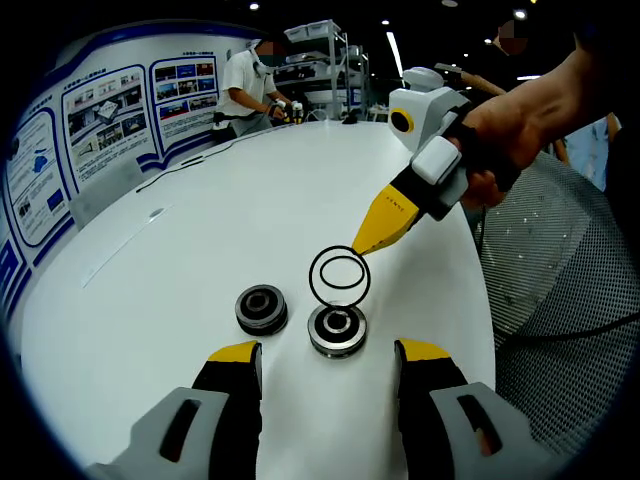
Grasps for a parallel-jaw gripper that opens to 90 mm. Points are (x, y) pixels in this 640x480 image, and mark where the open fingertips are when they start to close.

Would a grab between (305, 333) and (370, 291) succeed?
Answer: No

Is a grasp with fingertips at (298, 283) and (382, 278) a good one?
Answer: Yes

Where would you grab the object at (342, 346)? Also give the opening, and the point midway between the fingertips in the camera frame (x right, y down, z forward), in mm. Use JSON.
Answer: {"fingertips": [[297, 299], [382, 300]], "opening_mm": 72, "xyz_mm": [12, 47, 174]}

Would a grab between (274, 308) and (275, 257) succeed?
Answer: No

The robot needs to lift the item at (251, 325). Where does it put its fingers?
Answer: [[228, 330], [296, 297]]

